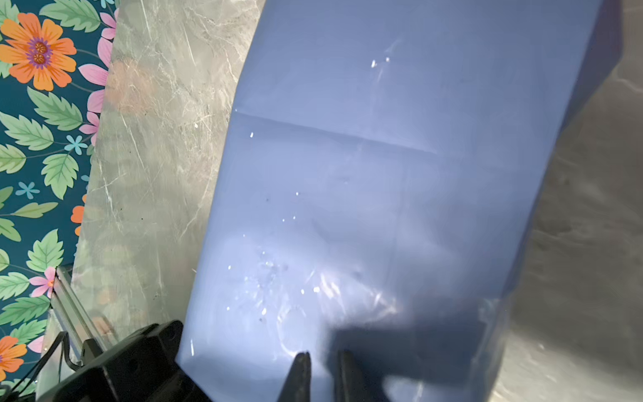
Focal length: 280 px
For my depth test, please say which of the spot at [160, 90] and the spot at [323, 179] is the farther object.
The spot at [160, 90]
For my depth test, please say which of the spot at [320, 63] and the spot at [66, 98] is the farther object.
The spot at [66, 98]
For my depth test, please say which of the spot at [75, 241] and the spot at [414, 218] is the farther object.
The spot at [75, 241]
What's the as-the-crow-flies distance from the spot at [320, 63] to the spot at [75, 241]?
68.3 centimeters
